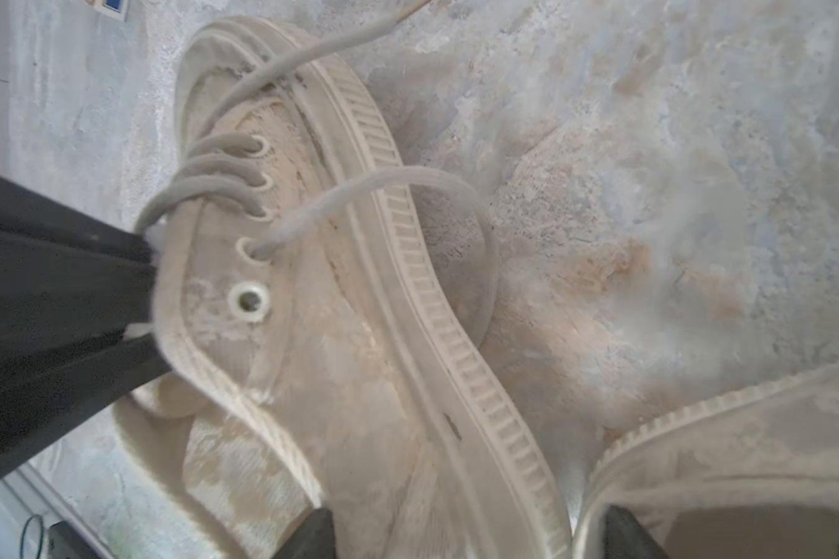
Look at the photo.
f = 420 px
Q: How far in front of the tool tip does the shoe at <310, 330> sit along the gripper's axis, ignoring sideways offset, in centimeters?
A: 3 centimeters
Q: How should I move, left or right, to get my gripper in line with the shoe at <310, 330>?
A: left
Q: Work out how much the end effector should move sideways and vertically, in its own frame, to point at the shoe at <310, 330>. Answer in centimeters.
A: 4 centimeters left, 3 centimeters up
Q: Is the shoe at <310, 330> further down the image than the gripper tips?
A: no
